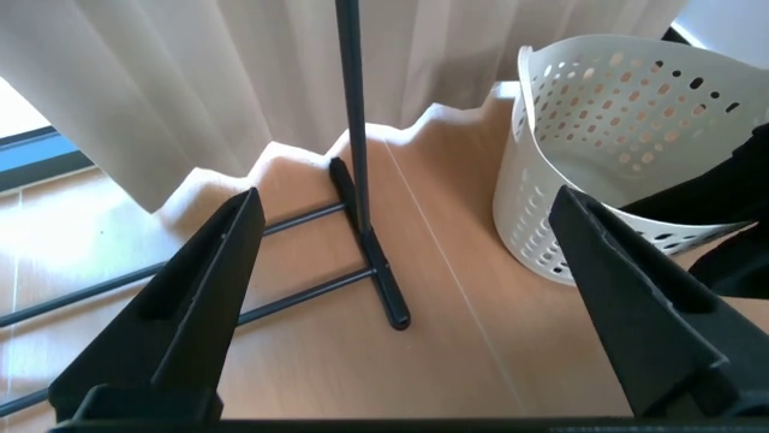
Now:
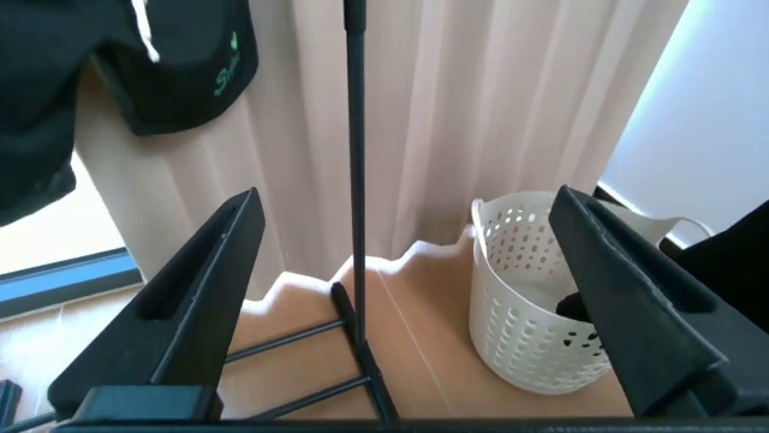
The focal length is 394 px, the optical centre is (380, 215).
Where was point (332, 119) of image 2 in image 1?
out of view
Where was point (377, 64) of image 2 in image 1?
out of view
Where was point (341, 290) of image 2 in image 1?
[341, 167]
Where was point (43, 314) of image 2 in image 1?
[0, 199]
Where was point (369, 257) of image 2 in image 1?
[373, 127]
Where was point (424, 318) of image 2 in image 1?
[440, 199]
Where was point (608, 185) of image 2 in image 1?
[683, 27]
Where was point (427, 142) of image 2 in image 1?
out of view
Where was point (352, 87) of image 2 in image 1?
out of view
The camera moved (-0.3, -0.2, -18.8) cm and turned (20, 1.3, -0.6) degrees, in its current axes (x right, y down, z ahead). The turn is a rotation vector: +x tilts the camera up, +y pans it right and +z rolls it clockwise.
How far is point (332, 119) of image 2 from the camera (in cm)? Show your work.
Match in image 1: out of view, so can't triangulate
Depth by eye: about 80.0 cm
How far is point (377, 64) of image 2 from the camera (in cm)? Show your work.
Match in image 1: out of view, so can't triangulate
Depth by eye: about 77.3 cm
